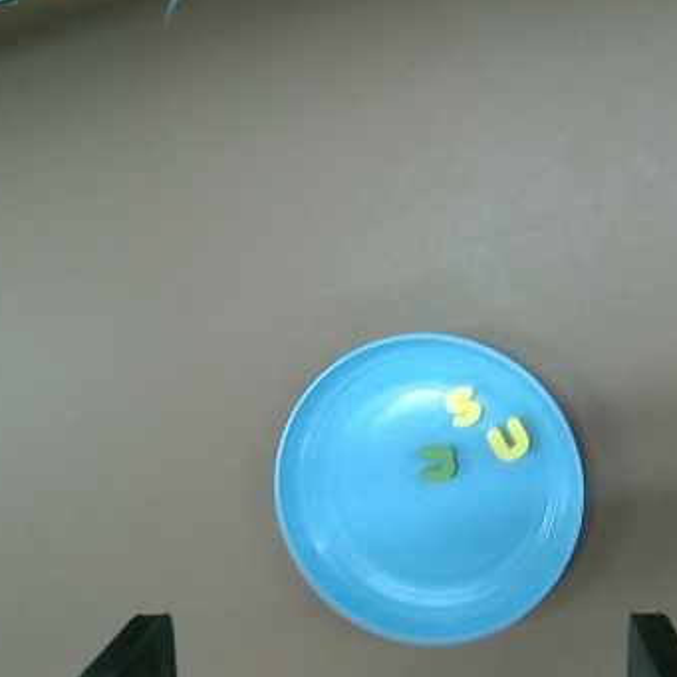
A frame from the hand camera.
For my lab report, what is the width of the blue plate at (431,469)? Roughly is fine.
Roughly 0.20 m
